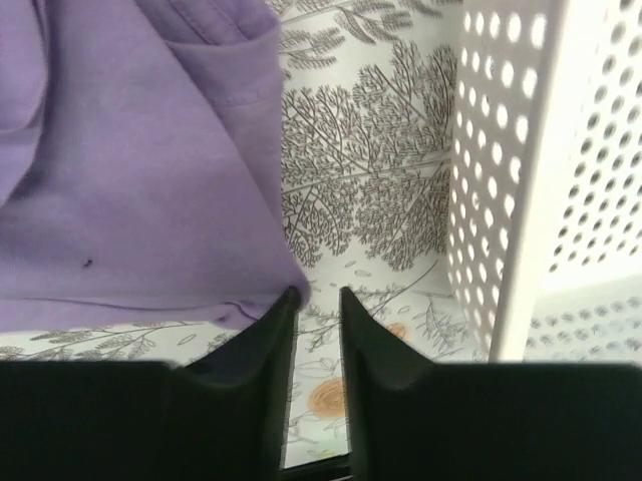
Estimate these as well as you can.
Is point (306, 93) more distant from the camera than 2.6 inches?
yes

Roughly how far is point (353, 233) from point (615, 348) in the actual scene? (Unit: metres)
around 0.157 metres

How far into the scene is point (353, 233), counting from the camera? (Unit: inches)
around 7.5 inches

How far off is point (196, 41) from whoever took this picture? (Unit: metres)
around 0.133 metres

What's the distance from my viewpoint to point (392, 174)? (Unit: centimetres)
around 17.9 centimetres

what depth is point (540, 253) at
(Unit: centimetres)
around 9.6 centimetres

